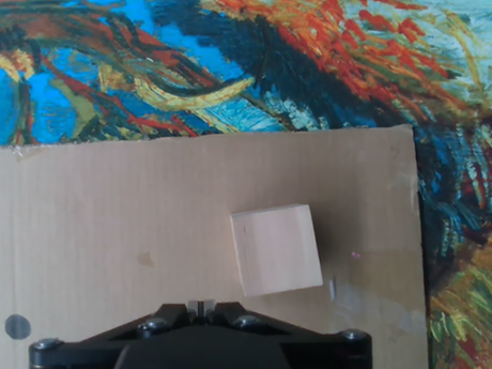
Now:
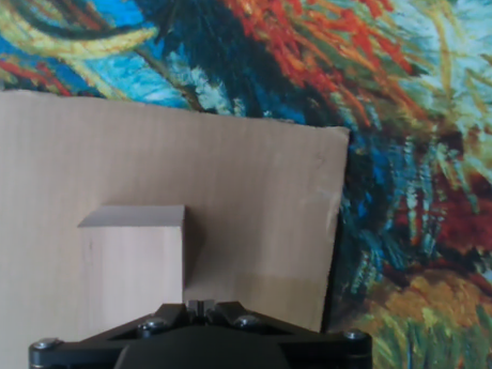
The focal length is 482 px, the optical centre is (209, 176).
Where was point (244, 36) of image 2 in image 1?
[318, 71]
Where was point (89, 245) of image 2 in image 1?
[244, 230]
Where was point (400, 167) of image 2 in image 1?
[457, 148]
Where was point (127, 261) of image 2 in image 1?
[274, 238]
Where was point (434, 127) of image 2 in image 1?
[475, 114]
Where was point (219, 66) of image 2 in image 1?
[303, 96]
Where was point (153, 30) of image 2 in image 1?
[251, 79]
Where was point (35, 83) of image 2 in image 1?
[171, 131]
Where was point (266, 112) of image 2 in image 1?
[345, 123]
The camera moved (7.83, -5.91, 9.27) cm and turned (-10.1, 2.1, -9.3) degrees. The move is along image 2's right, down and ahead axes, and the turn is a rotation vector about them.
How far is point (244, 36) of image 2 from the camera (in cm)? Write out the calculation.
Same point in image 1: (318, 71)
Lens distortion: small
With the camera's turn undone = (318, 71) rotated by (10.1, -2.1, 9.3) degrees = (328, -2)
Disparity in x = 328 - 244 = 84 px
Pixels from centre = 328 - 209 = 119 px
Depth = (focal length * move right - pixels from centre * move ahead) / disparity = (482 * 7.83 - 119 * 9.27) / 84 = (3774.06 - 1103.13) / 84 = 2670.93 / 84 = 31.8 cm
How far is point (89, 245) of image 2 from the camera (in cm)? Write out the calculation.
Same point in image 1: (244, 230)
Lens distortion: small
With the camera's turn undone = (244, 230) rotated by (10.1, -2.1, 9.3) degrees = (224, 149)
Disparity in x = 224 - 89 = 135 px
Pixels from centre = 224 - 209 = 15 px
Depth = (focal length * move right - pixels from centre * move ahead) / disparity = (482 * 7.83 - 15 * 9.27) / 135 = (3774.06 - 139.05) / 135 = 3635.01 / 135 = 26.9 cm
